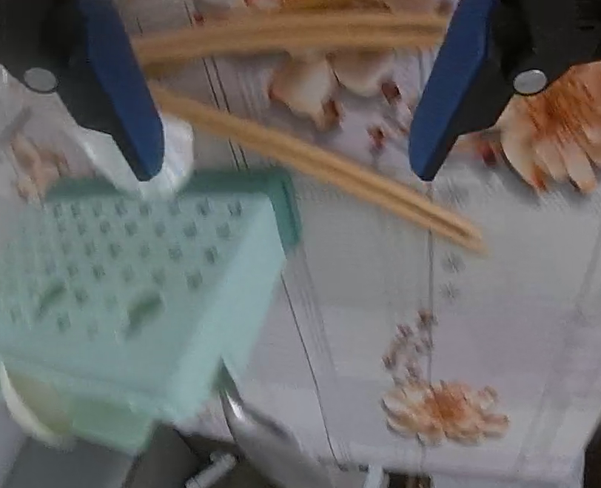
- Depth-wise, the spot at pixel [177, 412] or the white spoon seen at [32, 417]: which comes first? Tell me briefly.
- The spot at pixel [177, 412], it seems.
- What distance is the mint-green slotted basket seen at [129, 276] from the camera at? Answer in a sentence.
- It's about 7.6 inches away.
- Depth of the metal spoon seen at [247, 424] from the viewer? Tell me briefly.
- Around 7.3 inches.
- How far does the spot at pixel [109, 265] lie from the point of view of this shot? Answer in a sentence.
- The depth is 7.9 inches.
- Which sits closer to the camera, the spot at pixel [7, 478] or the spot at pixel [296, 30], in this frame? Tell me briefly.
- The spot at pixel [296, 30], it seems.
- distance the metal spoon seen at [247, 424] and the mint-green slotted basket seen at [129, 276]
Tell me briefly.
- About 3.3 inches.
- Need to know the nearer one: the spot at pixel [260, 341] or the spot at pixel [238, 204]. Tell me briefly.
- Looks like the spot at pixel [238, 204].
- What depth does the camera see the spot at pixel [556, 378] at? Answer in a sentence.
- I'd estimate 11.2 inches.
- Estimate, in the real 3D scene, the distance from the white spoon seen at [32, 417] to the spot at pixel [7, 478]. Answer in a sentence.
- They're about 77.0 inches apart.
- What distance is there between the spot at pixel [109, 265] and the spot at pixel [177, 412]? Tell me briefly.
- Roughly 3.5 inches in a straight line.
